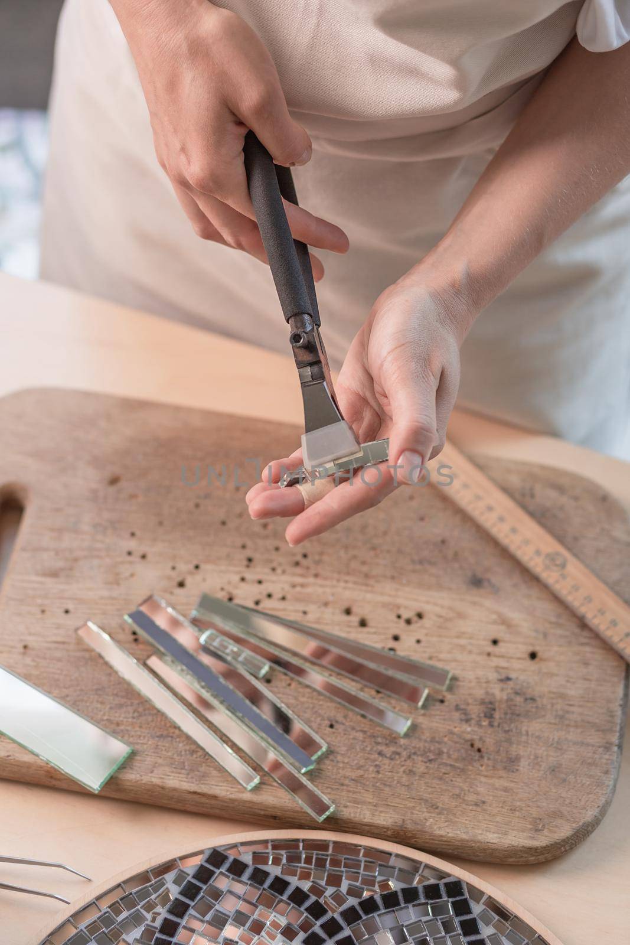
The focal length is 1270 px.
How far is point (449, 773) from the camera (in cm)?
71.0
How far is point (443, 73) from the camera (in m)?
0.700
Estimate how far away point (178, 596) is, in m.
0.788
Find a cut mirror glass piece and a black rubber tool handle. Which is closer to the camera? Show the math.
Cut mirror glass piece: pixel (308, 648), depth ≈ 76.1 cm
Black rubber tool handle: pixel (278, 230), depth ≈ 67.4 cm
Depths: 67.4 < 76.1
Closer: black rubber tool handle
